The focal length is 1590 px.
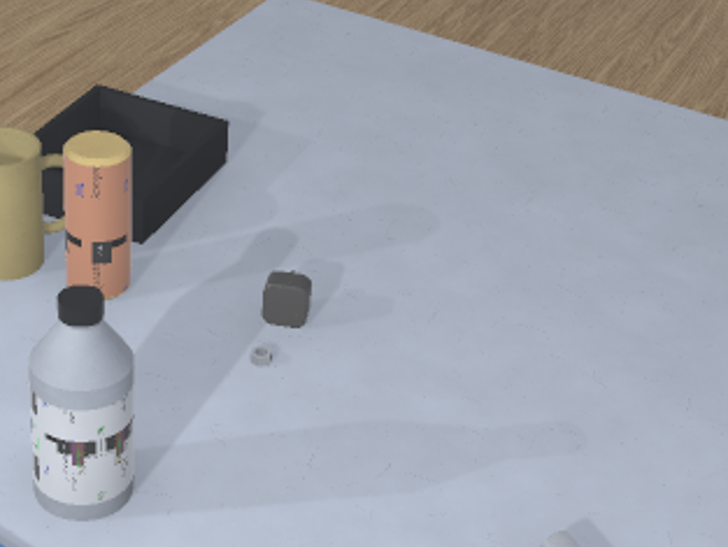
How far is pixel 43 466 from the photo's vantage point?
1077 millimetres

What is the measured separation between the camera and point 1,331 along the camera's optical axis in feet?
4.150

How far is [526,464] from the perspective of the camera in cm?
118.6

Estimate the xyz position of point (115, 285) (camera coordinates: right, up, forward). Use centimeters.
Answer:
(-20.4, -1.0, 130.5)

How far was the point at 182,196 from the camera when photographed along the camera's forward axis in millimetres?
1442

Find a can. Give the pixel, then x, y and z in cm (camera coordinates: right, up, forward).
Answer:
(98, 212), at (-21.0, 4.8, 126.1)

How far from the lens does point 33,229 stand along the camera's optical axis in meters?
1.315

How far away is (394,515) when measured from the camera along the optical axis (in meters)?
1.125

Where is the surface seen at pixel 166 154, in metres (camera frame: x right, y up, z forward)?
(-0.188, 0.113, 1.516)

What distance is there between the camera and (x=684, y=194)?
5.080 feet

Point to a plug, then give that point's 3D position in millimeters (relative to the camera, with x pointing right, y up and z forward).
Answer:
[287, 299], at (-62, -21, 1288)

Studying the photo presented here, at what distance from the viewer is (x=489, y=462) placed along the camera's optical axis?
1184 millimetres
